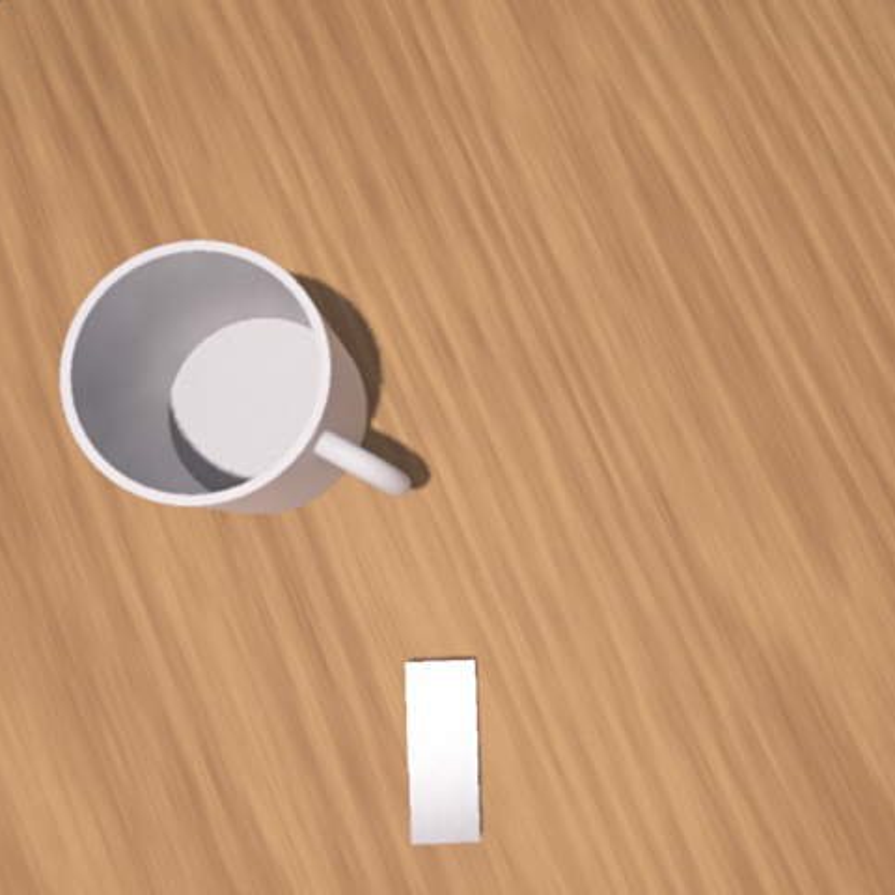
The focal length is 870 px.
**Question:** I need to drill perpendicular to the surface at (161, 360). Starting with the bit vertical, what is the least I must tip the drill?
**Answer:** 90 degrees

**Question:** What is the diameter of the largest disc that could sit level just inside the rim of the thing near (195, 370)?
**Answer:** 86 mm

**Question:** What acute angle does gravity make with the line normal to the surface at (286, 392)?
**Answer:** 0 degrees

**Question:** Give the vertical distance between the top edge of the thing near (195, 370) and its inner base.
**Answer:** 93 mm

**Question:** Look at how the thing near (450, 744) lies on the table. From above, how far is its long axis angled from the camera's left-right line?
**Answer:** 88 degrees

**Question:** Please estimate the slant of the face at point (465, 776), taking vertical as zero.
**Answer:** 90 degrees

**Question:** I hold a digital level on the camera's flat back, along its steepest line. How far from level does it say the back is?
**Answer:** 7 degrees

